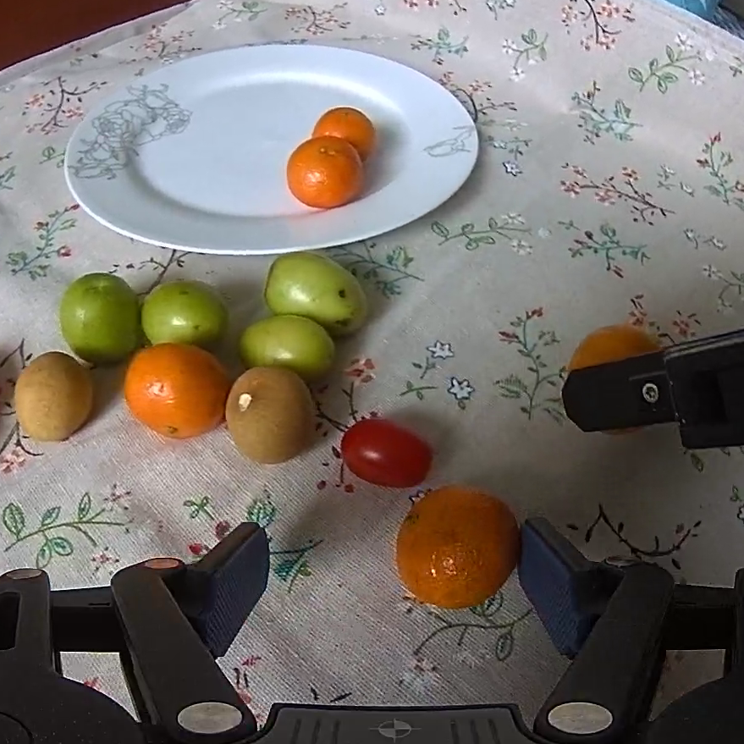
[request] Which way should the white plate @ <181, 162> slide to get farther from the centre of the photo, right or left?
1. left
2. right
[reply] 1. left
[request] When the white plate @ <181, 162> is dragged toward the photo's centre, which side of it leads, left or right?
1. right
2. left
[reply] 1. right
